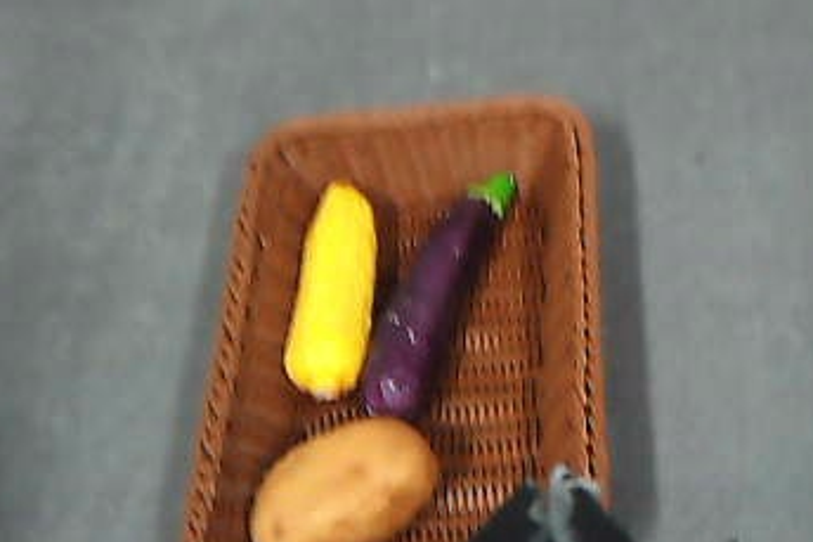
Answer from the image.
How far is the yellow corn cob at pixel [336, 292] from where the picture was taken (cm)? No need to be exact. 55 centimeters
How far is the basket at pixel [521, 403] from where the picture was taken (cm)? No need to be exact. 56 centimeters
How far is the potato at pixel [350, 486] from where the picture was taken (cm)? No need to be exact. 48 centimeters
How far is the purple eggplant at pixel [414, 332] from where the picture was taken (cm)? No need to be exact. 53 centimeters
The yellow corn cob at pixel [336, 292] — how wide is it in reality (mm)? 38 millimeters
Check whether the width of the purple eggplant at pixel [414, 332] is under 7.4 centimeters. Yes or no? Yes
